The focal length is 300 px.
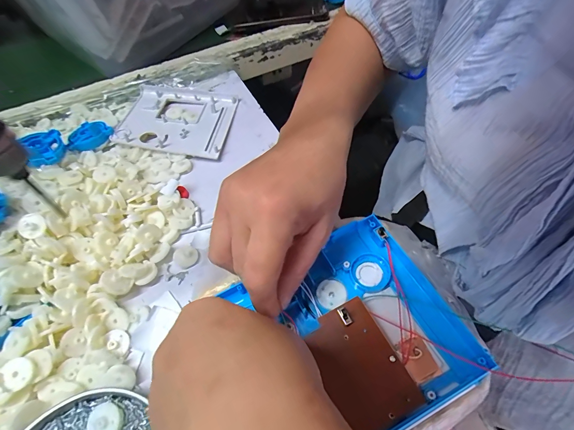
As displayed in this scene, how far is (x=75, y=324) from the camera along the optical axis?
9.92 inches

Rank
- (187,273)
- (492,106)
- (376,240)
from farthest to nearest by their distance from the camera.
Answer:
(187,273), (376,240), (492,106)

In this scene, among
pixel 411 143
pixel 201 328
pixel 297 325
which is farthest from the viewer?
pixel 411 143

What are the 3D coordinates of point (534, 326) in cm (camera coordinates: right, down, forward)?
(14.1, 6.4, 17.3)

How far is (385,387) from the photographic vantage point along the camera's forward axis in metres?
0.193

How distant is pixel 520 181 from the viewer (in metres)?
0.177

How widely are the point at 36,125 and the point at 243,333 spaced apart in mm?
464

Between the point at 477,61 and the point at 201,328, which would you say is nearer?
the point at 201,328

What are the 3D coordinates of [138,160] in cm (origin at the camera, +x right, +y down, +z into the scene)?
(-18.4, -6.7, 37.7)

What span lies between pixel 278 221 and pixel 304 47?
0.460 metres

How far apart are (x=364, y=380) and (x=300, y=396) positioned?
0.121m

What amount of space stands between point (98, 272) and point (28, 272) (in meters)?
0.051

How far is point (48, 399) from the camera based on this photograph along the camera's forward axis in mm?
230

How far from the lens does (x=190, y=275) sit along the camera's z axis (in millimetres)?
292

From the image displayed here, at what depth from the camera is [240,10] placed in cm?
56.9

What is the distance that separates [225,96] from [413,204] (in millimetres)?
289

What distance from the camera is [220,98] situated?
42.7cm

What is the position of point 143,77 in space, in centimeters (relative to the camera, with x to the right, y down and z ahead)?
(-21.5, -20.7, 45.7)

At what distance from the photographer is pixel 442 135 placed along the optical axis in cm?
22.5

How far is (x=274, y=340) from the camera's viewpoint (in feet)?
0.399

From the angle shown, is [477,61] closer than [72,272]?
Yes

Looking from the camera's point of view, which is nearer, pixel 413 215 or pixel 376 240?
pixel 376 240

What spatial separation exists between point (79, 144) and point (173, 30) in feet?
0.900
